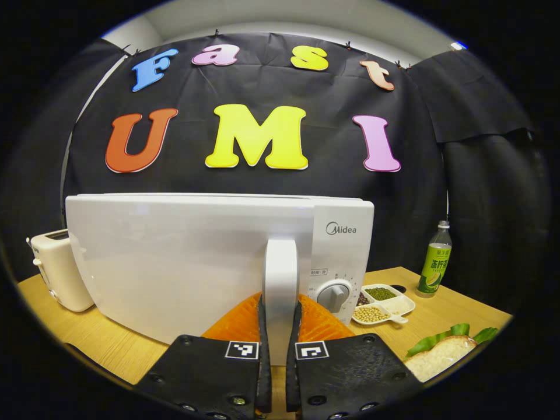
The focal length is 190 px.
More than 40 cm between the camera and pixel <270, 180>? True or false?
true
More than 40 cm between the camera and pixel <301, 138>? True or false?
true
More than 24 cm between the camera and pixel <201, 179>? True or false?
true
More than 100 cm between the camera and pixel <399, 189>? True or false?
false
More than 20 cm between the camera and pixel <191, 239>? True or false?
false
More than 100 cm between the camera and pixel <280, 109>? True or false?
false
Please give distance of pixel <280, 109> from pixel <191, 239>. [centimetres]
64.6 cm
